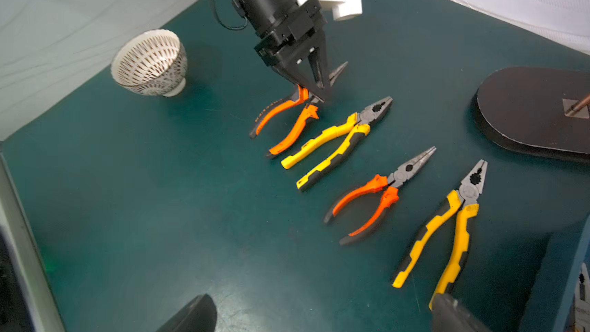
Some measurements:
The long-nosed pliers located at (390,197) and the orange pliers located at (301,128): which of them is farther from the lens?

the orange pliers

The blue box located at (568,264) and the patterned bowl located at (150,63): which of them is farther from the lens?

the patterned bowl

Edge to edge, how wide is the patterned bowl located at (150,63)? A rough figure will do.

roughly 12cm

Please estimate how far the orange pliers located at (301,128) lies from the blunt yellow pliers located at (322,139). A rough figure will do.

roughly 4cm

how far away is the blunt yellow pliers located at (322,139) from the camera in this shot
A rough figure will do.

roughly 33cm

